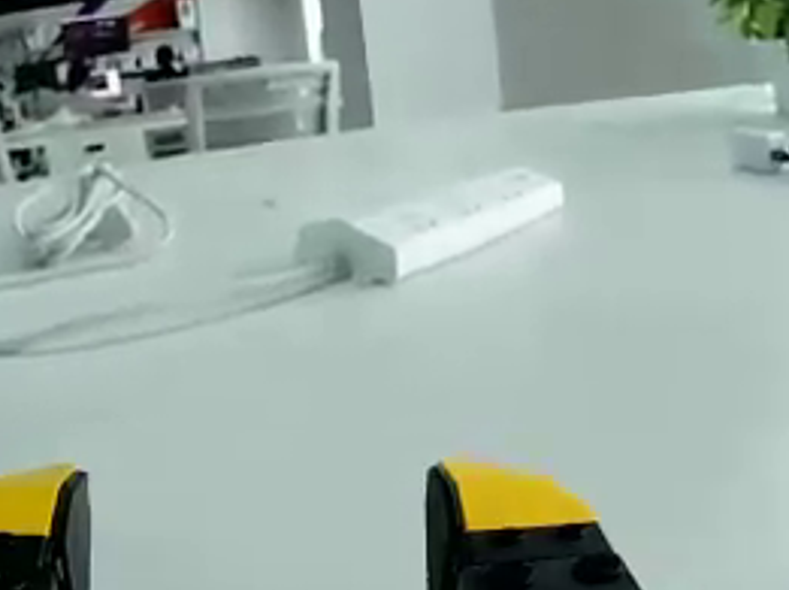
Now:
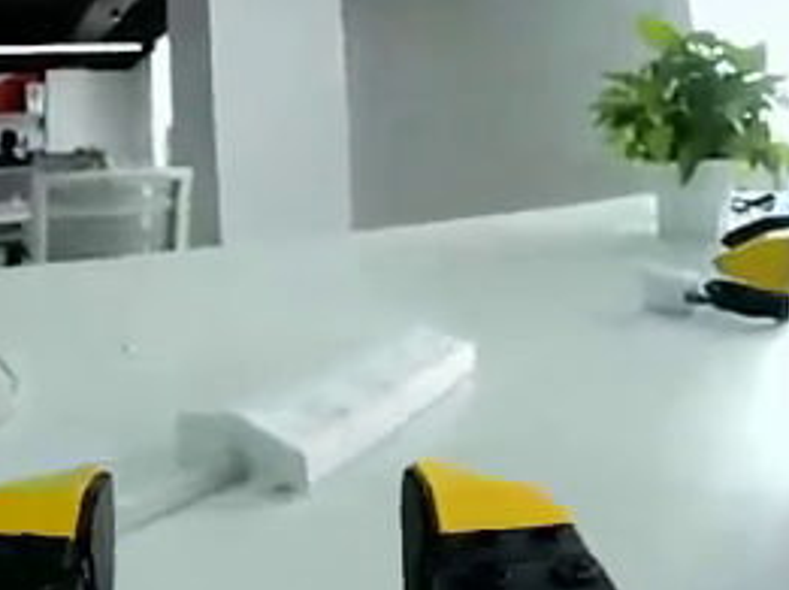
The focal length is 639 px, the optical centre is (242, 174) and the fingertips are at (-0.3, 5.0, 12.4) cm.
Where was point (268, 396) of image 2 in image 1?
[370, 210]
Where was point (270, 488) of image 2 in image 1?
[367, 282]
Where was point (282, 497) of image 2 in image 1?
[376, 288]
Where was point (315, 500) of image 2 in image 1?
[404, 293]
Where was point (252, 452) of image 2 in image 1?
[353, 254]
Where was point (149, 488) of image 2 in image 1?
[269, 278]
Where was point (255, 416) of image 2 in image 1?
[357, 221]
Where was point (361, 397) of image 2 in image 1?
[451, 215]
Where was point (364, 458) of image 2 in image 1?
[449, 263]
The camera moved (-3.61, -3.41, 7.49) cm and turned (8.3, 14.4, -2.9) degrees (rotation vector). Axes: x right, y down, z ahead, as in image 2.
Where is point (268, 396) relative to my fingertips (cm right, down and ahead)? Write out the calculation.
Same point in image 1: (370, 210)
Lens distortion: too large to triangulate
Depth ~ 32.0 cm
Right of the camera ~ 1.4 cm
Down from the camera ~ 11.6 cm
Offset = (right, down, depth) - fingertips = (1.4, 11.6, 32.0) - (-0.3, 5.0, 12.4) = (1.7, 6.6, 19.6) cm
Between the fingers? no
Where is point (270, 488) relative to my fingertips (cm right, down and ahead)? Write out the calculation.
Same point in image 1: (367, 282)
Lens distortion: too large to triangulate
Depth ~ 28.4 cm
Right of the camera ~ 1.4 cm
Down from the camera ~ 15.2 cm
Offset = (right, down, depth) - fingertips = (1.4, 15.2, 28.4) - (-0.3, 5.0, 12.4) = (1.7, 10.2, 16.0) cm
Between the fingers? no
